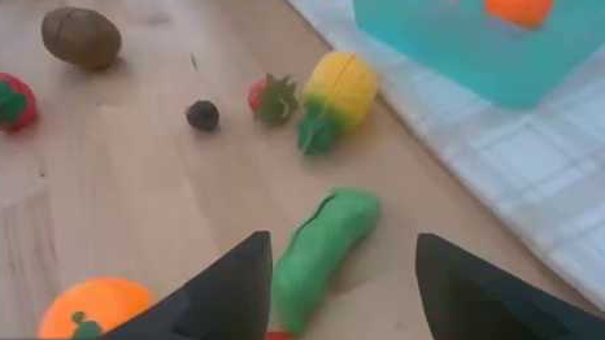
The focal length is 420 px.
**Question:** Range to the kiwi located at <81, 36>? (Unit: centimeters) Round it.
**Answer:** 37 cm

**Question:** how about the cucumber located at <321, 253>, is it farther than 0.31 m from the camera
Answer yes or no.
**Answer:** no

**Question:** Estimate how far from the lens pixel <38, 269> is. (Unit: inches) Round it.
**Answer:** 11 in

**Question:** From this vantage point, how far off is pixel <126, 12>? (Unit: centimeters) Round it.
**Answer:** 46 cm

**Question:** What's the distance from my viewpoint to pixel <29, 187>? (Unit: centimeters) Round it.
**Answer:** 32 cm

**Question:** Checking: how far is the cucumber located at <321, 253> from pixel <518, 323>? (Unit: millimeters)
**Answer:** 155 mm

